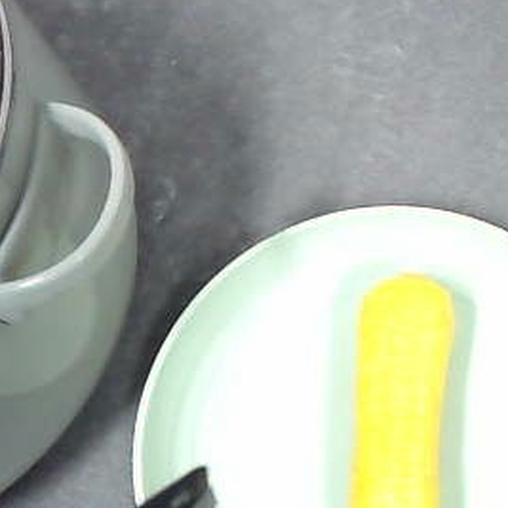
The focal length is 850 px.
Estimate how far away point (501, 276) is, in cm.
36.5
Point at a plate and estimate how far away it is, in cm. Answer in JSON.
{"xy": [252, 381], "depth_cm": 36.7}
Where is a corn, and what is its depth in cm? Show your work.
Position in the image: (408, 307)
Endpoints: (356, 443), (438, 450)
Apparent size = √((438 - 356)² + (450 - 443)²) = 82 px
True size ≈ 3.1 cm
Distance = focal length · true size / apparent size = 850 · 3.1 / 82 = 32.1 cm
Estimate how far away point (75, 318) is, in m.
0.310
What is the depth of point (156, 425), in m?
0.345
